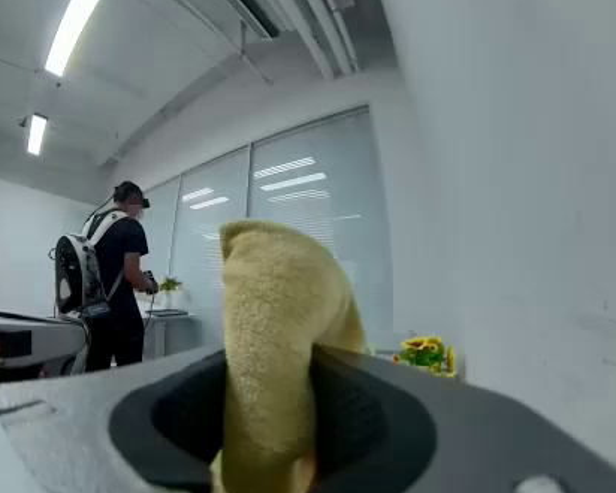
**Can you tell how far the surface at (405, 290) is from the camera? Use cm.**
122.3cm or so.

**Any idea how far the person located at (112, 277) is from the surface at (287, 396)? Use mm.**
The distance is about 1337mm.

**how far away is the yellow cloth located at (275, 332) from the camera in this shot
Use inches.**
Maybe 3.3in.

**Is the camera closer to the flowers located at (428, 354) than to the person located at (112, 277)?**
yes

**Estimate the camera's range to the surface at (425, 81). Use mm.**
Roughly 784mm from the viewpoint.

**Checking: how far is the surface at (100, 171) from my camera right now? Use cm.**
It's 344.0cm away.

